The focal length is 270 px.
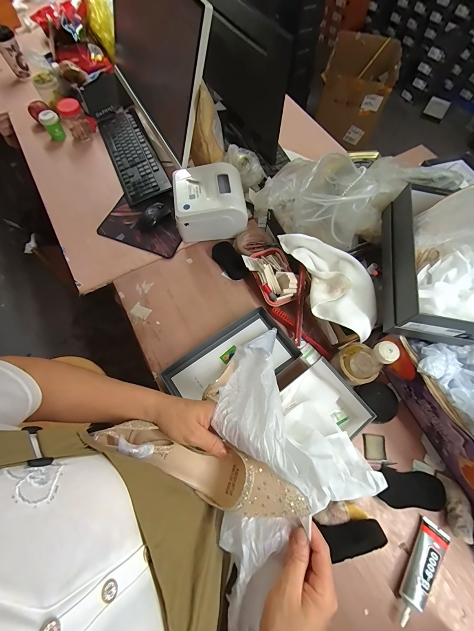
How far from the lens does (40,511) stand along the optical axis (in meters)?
0.186

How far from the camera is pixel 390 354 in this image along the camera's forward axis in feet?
1.589

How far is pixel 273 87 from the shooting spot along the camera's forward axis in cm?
64.5

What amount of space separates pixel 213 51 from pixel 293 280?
64.2 centimetres

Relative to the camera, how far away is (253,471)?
30.8 cm

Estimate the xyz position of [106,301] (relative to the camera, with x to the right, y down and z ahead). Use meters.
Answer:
(-0.673, -0.075, 1.376)

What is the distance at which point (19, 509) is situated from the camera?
17.9 cm

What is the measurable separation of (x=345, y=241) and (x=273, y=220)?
0.211 meters

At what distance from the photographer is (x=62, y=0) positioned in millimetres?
1084

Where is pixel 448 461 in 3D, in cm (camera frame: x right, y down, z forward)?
(44.1, 30.6, 55.8)

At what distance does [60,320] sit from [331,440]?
1444 millimetres

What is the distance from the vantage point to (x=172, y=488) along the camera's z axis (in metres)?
0.301

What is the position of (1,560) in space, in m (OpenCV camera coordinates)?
(-0.139, 0.144, 0.157)

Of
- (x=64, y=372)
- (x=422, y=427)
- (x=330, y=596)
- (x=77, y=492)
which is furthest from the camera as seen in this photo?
(x=422, y=427)

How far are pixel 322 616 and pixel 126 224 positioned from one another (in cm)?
90.1

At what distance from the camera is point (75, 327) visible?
1.398 m

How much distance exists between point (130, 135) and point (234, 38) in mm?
442

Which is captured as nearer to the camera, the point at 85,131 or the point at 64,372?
the point at 64,372

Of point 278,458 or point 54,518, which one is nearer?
point 54,518

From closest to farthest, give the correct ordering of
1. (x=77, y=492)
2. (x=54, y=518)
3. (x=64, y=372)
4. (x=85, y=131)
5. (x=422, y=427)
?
(x=54, y=518) < (x=77, y=492) < (x=64, y=372) < (x=422, y=427) < (x=85, y=131)

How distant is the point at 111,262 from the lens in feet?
2.507

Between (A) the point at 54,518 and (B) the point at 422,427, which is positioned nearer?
(A) the point at 54,518

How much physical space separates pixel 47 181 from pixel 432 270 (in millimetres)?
1396
